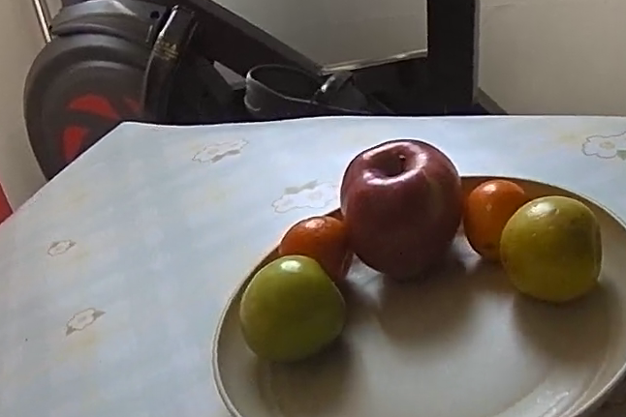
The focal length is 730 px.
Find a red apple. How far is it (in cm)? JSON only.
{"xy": [397, 187], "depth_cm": 32.8}
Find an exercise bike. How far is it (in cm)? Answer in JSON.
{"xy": [140, 46], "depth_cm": 99.4}
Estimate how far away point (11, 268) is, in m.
0.52
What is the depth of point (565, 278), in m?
0.30
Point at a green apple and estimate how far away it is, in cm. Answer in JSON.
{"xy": [290, 304], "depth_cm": 31.4}
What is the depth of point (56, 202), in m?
0.60
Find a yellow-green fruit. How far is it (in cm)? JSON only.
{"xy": [548, 248], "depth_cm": 29.5}
